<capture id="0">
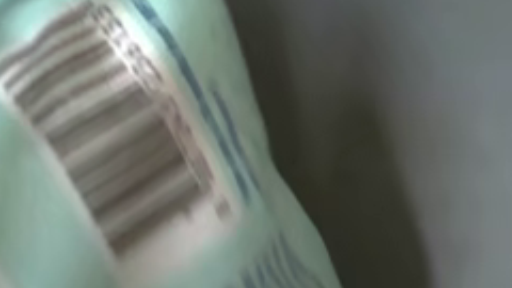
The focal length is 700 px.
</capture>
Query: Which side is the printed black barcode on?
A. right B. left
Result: B
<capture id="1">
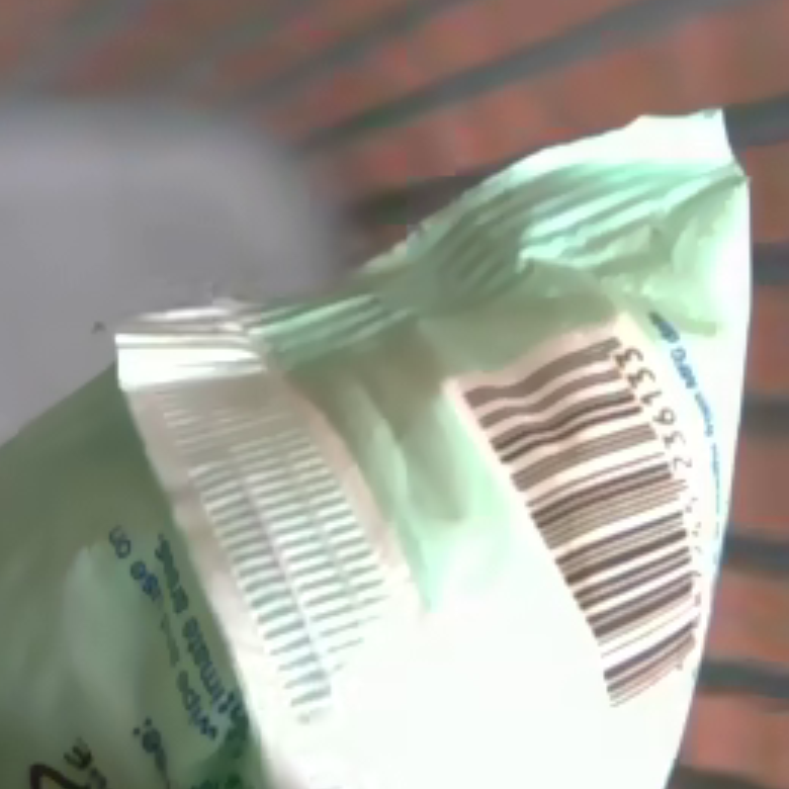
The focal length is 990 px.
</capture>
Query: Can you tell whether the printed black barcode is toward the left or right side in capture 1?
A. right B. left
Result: A
